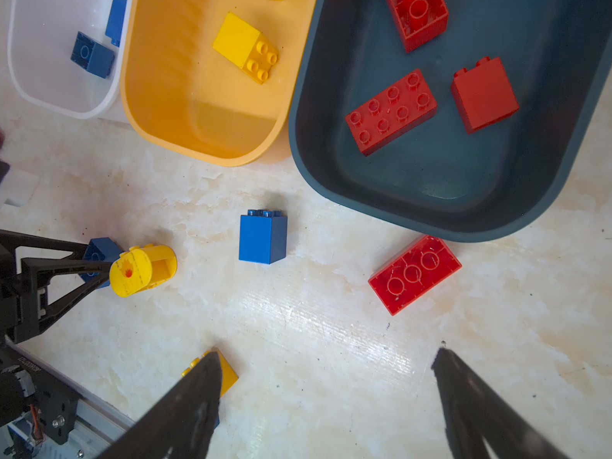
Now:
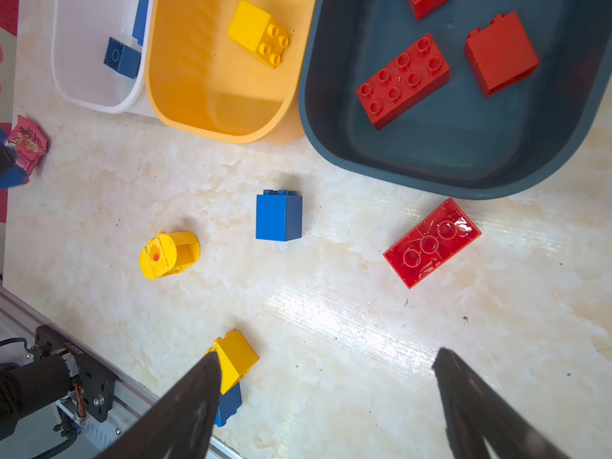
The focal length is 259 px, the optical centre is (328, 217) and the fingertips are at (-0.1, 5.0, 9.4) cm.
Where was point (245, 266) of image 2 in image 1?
[225, 284]
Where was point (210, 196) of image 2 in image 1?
[189, 209]
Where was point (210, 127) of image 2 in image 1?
[193, 145]
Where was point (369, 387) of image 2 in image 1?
[349, 407]
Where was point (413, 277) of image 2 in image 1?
[396, 305]
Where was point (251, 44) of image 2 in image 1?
[239, 59]
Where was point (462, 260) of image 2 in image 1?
[442, 287]
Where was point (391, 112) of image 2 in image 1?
[380, 142]
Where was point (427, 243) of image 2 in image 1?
[410, 272]
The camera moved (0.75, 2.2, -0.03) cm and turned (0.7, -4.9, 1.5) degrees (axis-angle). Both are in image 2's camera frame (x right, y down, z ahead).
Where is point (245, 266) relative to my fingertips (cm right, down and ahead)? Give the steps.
Match in image 1: (225, 284)
Lens distortion: small, but non-square pixels can throw off triangulation
Depth: about 28.3 cm
Right of the camera: about -9.1 cm
Down from the camera: about 5.0 cm
From the fingertips = (right, down, depth) - fingertips = (-9.1, 5.0, 28.3) - (-0.1, 5.0, 9.4) = (-9.0, 0.0, 18.9) cm
If I closed now, would that point be between the fingertips? no
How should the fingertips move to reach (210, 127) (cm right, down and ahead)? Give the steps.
Match in image 1: (193, 145)
Lens distortion: small, but non-square pixels can throw off triangulation
Depth: about 27.2 cm
Right of the camera: about -12.4 cm
Down from the camera: about -8.8 cm
From the fingertips = (right, down, depth) - fingertips = (-12.4, -8.8, 27.2) - (-0.1, 5.0, 9.4) = (-12.3, -13.8, 17.8) cm
If I closed now, would that point be between the fingertips? no
